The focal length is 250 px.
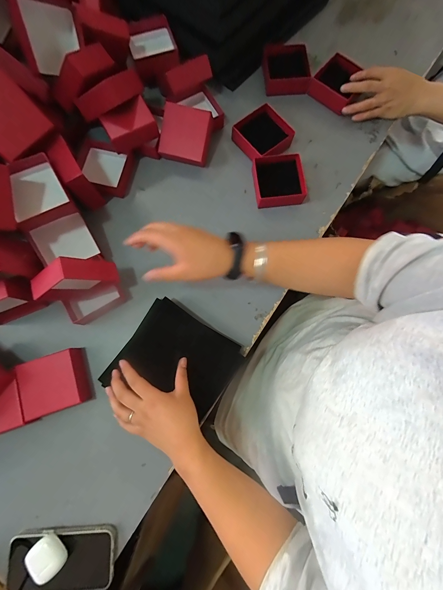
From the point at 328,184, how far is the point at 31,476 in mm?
758

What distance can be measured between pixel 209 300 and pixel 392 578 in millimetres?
360

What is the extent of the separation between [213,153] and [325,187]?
23.2 cm

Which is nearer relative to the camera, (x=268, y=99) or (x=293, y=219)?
(x=293, y=219)

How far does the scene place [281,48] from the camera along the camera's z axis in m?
0.508

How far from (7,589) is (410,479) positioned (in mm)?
554

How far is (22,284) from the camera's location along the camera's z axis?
1.251ft

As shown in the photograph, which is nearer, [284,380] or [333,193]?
[284,380]

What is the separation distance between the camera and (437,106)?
0.480m

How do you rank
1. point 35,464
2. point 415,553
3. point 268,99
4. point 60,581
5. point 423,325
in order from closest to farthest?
point 415,553 < point 423,325 < point 60,581 < point 35,464 < point 268,99

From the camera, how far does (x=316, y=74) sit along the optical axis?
1.818 feet

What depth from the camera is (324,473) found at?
0.234 m

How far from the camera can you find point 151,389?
35.8 cm

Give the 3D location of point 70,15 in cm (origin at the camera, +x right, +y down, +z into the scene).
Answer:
(-24.5, -45.5, 40.6)

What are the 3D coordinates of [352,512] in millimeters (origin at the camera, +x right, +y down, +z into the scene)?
(107, 178, 204)

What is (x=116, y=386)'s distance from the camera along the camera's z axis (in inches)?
14.51

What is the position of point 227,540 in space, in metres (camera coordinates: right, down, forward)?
(0.008, 0.306, 0.311)

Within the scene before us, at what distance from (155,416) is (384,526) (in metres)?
0.264

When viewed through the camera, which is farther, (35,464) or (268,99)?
(268,99)

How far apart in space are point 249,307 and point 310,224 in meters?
0.201

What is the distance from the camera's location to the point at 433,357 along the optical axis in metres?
0.215

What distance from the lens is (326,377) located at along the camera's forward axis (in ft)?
0.985

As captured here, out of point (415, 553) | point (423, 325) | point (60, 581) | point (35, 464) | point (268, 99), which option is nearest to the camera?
point (415, 553)
